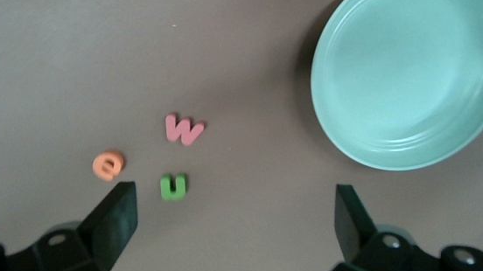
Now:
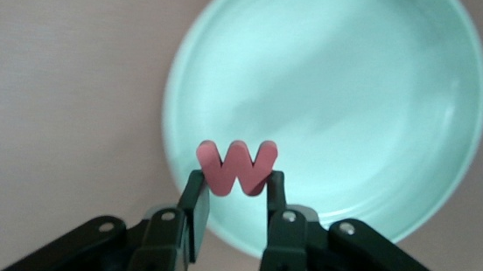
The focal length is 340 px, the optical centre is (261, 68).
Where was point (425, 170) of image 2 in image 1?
[463, 118]
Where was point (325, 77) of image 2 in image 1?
[409, 46]
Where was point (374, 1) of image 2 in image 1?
[451, 0]
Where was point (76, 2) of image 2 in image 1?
out of view
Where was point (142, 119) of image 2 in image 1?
[289, 56]
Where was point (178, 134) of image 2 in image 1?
[319, 67]
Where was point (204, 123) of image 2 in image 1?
[330, 64]
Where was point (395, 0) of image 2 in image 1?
[464, 1]
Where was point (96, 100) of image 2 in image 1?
[264, 39]
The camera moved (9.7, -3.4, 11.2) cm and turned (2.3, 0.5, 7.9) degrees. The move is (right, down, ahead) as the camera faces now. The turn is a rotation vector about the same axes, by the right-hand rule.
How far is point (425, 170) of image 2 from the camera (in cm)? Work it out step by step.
Same point in image 1: (463, 118)
Lens distortion: small
With the camera's turn undone = (463, 118) rotated by (-2.3, -0.5, -7.9) degrees = (466, 104)
Parallax in y = 104 - 170 = -66 px
Pixels from centre = 104 - 68 = 36 px
Depth = (focal length * move down - pixels from centre * move ahead) / parallax = (340 * (-3.4) - 36 * 11.2) / (-66) = (-1156 - 403.2) / (-66) = -1559.2 / (-66) = 23.6 cm
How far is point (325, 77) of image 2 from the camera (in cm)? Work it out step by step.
Same point in image 1: (409, 46)
Lens distortion: small
With the camera's turn undone = (409, 46) rotated by (-2.3, -0.5, -7.9) degrees = (402, 40)
Parallax in x = 402 - 325 = 77 px
Pixels from centre = 402 - 261 = 141 px
Depth = (focal length * move right - pixels from centre * move ahead) / parallax = (340 * 9.7 - 141 * 11.2) / 77 = (3298 - 1579.2) / 77 = 1718.8 / 77 = 22.3 cm
